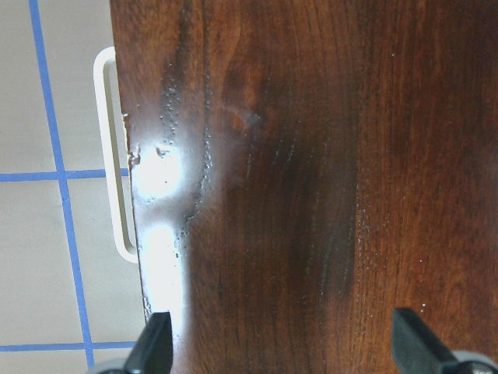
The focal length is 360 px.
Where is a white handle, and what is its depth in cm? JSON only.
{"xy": [106, 58], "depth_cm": 26.3}
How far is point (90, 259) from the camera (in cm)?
47.3
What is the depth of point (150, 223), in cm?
24.0
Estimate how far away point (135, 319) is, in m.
0.494
